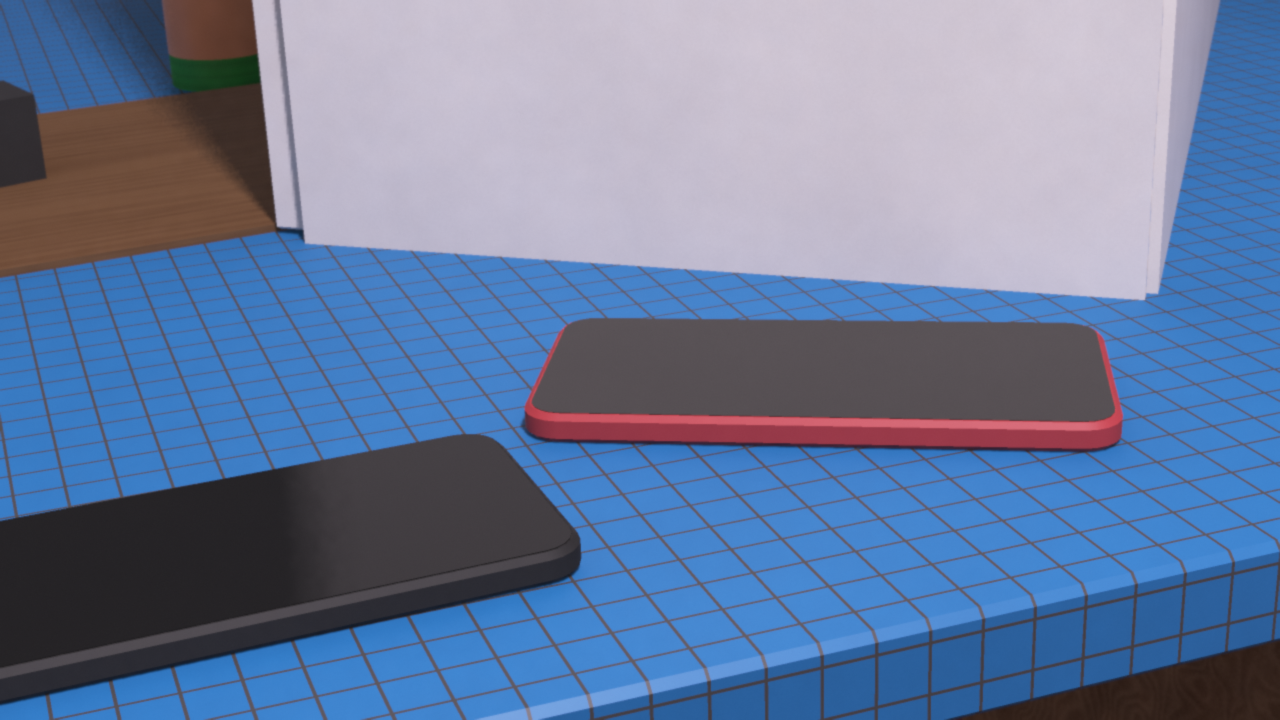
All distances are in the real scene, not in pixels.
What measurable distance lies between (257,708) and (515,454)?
0.130m

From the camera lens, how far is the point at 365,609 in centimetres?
42.7

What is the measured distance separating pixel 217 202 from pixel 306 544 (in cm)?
30.6

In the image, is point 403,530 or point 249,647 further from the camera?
point 403,530

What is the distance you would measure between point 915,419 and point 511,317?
15.5cm

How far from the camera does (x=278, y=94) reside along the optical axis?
67.7 cm

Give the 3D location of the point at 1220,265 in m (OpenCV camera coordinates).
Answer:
(0.186, -0.030, 0.630)

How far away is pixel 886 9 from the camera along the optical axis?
1.949ft

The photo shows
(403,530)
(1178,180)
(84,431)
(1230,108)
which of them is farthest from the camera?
(1230,108)

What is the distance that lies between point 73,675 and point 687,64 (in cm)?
29.7

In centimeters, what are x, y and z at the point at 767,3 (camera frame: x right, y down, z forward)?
(3.9, -11.0, 60.5)

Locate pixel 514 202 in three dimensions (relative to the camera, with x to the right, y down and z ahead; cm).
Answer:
(-4.2, -5.3, 65.6)

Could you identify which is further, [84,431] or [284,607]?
[84,431]

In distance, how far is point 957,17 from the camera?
0.589 metres

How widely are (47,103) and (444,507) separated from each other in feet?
1.669

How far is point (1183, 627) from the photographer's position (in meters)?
0.448

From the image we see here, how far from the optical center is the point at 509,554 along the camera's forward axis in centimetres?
44.1

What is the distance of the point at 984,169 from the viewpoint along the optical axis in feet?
1.978

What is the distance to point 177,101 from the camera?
34.55 inches

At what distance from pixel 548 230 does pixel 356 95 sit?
0.079 m

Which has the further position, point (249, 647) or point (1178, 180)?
point (1178, 180)

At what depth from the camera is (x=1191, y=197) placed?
2.292ft

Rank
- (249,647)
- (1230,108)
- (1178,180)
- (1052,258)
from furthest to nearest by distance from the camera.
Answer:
(1230,108) → (1178,180) → (1052,258) → (249,647)
